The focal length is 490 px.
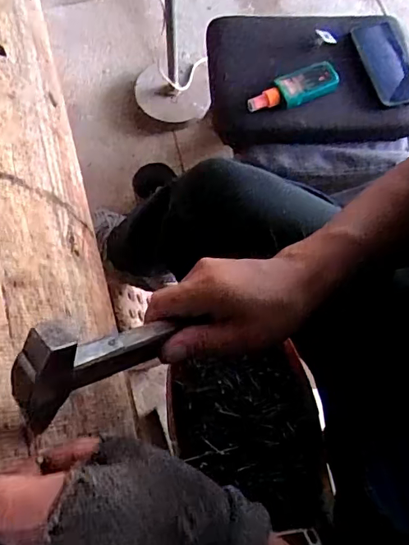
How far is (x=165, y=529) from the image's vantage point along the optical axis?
0.24m

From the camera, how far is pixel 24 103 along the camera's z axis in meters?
0.47

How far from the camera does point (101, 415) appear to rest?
0.39m

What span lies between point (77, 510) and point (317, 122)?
2.329ft

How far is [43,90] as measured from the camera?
520 millimetres

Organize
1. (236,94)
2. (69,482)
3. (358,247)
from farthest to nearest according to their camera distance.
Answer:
(236,94) → (358,247) → (69,482)

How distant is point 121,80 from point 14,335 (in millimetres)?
936

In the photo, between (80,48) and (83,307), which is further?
(80,48)

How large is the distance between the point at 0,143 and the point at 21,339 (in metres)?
0.17

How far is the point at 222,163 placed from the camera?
1.805ft

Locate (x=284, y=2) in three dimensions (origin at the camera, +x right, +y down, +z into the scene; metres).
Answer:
(0.206, -0.694, 1.249)

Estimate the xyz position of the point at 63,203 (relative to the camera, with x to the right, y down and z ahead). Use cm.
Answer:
(-13.4, -6.6, 46.9)

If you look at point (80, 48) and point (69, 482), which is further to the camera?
point (80, 48)

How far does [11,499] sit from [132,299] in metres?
0.54

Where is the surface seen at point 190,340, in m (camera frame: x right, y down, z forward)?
(-0.010, 0.048, 0.349)

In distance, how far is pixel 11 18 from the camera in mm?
508

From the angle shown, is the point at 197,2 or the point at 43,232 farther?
the point at 197,2

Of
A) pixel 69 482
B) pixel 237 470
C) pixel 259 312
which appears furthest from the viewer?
pixel 237 470

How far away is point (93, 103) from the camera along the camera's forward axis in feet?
3.67

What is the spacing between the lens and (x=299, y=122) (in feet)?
2.59

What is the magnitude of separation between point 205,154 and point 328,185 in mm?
357

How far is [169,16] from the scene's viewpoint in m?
0.93

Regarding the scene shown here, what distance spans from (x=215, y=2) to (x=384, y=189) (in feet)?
3.38
